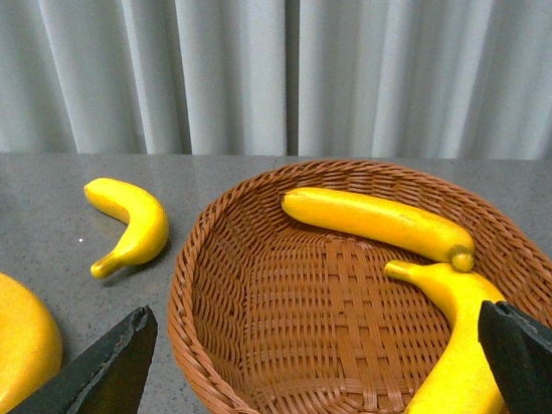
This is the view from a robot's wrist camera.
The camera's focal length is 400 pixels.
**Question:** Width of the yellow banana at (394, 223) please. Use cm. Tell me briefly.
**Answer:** 3.7 cm

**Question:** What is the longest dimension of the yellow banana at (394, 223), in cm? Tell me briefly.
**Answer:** Around 17.4 cm, longest side.

